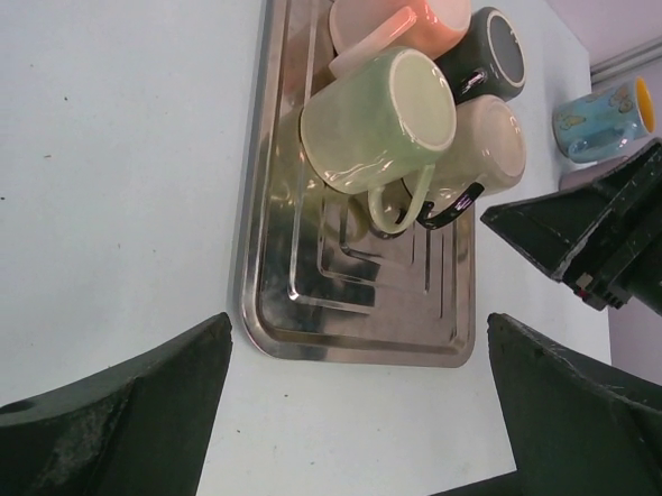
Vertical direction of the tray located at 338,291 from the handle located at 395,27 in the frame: down
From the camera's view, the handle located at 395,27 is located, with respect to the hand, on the right.
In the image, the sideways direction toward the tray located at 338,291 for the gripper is left.
